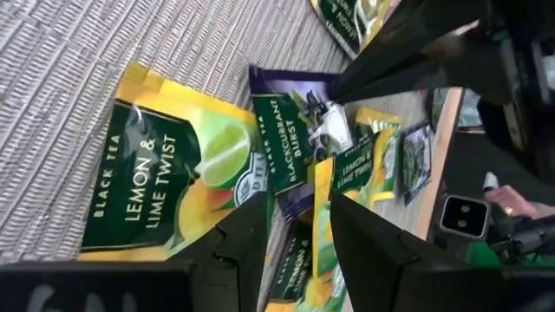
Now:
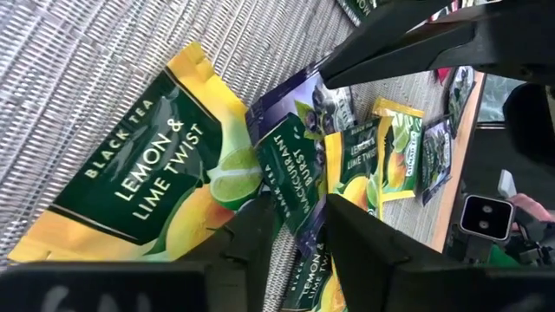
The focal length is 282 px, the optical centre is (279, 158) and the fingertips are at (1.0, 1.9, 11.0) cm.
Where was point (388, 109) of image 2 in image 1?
[369, 118]
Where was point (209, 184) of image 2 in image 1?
[200, 177]
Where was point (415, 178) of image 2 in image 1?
[395, 180]
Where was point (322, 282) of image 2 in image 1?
[306, 276]
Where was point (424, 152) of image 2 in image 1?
[404, 156]
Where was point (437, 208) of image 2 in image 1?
[418, 208]
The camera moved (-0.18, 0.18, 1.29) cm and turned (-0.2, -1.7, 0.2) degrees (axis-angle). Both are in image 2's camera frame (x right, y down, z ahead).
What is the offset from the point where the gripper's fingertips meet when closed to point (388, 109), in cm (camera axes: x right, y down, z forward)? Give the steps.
Same point in image 1: (369, 118)
Lens distortion: small
Corrected for the turn = (369, 118) rotated by (0.2, 1.7, -0.2) degrees = (378, 116)
Parallax in x = 378 − 388 = -10 px
Pixels from centre = 378 − 279 = 99 px
Depth = (focal length × move right − pixels from centre × move ahead) ÷ parallax = (282 × (-0.18) − 99 × 1.29) ÷ (-10) = (-50.76 − 127.71) ÷ (-10) = -178.47 ÷ (-10) = 17.8 cm
Right of the camera = (x − centre x) × depth ÷ focal length = (388 − 279) × 17.8 ÷ 282 = 6.9 cm
Down from the camera = (y − centre y) × depth ÷ focal length = (109 − 158) × 17.8 ÷ 282 = -3.1 cm
From the fingertips = (right, down, depth) − fingertips = (6.9, -3.1, 17.8) − (1.0, 1.9, 11.0) = (5.9, -5.0, 6.8) cm
Between the fingers? no
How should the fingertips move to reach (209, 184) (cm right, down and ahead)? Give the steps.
Same point in image 1: (200, 177)
Lens distortion: small
Corrected for the turn = (200, 177) rotated by (0.2, 1.7, -0.2) degrees = (209, 176)
Parallax in y = 176 − 184 = -8 px, too small to triangulate
Depth ≈ 9.1 cm
Right of the camera = (x − centre x) × depth ÷ focal length = (209 − 279) × 9.1 ÷ 282 = -2.3 cm
Down from the camera = (y − centre y) × depth ÷ focal length = (184 − 158) × 9.1 ÷ 282 = 0.8 cm
From the fingertips = (right, down, depth) − fingertips = (-2.3, 0.8, 9.1) − (1.0, 1.9, 11.0) = (-3.3, -1.1, -1.9) cm
Between the fingers? maybe
